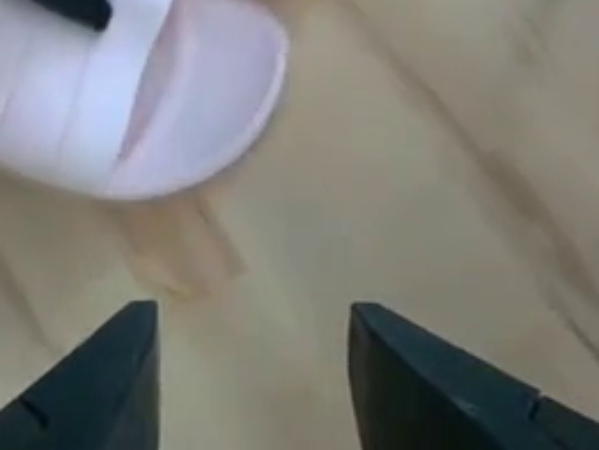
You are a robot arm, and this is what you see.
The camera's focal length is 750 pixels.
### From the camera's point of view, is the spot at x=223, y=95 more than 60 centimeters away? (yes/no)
no

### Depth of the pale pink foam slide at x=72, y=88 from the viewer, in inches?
Around 10.8 inches.

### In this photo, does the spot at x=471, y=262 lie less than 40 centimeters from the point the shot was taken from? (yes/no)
yes

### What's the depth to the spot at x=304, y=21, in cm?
I'd say 33.2 centimeters.

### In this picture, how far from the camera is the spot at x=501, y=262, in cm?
It's about 30.5 centimeters away.

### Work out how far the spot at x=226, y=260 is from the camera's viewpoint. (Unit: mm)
Around 310 millimeters.

